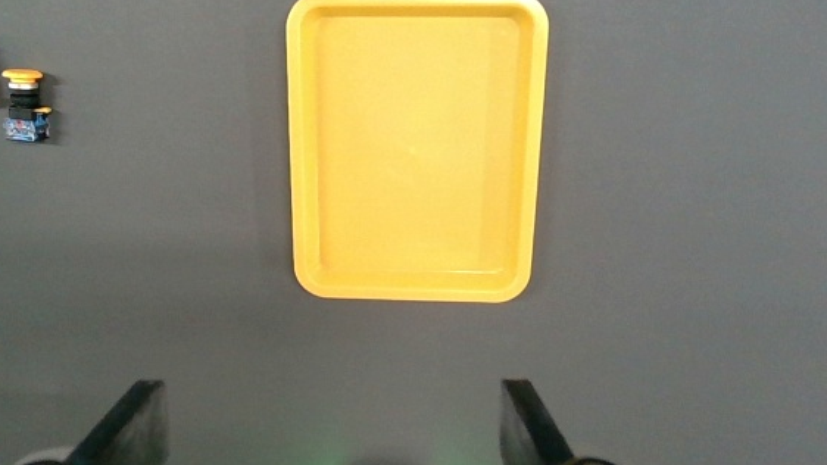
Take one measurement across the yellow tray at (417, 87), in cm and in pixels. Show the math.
Physical span ≈ 26.4 cm
Edge pixels: (290, 146), (539, 146)
Apparent span = 539 − 290 = 249 px
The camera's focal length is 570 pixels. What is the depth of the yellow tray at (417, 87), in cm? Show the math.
Depth = focal length × physical span / apparent span = 570 × 26.4 / 249 = 60.4 cm
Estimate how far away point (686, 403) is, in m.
0.684
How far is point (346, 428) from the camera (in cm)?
73.0
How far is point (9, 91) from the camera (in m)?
0.631
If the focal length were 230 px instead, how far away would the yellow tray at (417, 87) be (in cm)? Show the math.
Depth = focal length × physical span / apparent span = 230 × 26.4 / 249 = 24.4 cm
